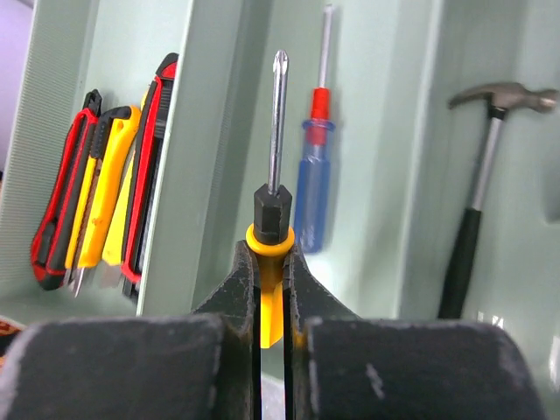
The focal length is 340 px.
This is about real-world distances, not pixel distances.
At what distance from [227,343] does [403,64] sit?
0.809 ft

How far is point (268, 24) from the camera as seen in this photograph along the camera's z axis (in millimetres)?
287

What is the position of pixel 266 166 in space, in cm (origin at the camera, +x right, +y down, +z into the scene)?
(-1.0, -3.6, 27.7)

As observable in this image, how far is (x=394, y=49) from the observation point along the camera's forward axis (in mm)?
240

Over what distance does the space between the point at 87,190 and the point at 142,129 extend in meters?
0.077

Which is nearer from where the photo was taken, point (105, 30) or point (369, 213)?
point (369, 213)

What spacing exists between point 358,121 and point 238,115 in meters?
0.104

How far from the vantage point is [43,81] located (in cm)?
26.9

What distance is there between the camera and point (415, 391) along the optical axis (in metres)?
0.030

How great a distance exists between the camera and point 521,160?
12.14 inches

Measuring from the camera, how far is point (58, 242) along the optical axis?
0.852 feet

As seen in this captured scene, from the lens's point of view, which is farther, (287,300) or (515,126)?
(515,126)

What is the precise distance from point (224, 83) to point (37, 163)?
0.567ft

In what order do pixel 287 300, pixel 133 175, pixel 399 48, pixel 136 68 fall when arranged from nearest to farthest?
pixel 287 300 → pixel 133 175 → pixel 399 48 → pixel 136 68

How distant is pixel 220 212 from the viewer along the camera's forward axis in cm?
29.1

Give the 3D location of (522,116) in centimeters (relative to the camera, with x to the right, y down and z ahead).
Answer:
(22.4, -8.7, 31.1)

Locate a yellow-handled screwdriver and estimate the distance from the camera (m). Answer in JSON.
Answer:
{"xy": [271, 214], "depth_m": 0.117}

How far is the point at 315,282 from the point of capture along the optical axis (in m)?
0.101
